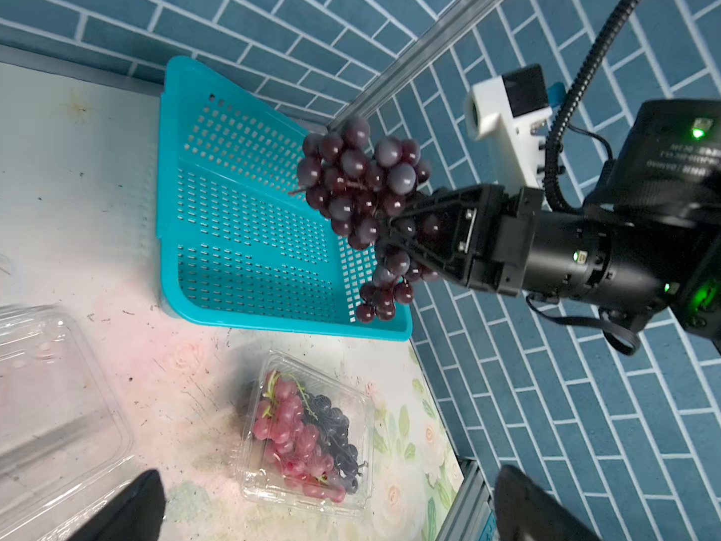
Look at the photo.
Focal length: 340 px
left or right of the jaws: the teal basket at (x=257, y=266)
Left.

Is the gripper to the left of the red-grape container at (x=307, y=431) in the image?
No.

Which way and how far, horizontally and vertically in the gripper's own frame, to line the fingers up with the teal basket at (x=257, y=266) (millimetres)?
Left: 96 mm and down: 102 mm.

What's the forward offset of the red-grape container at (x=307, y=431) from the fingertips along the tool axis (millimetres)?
181 mm.

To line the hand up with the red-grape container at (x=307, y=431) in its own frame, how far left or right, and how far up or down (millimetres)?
Left: 23 mm and down: 199 mm.

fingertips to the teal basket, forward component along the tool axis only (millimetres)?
346 mm.

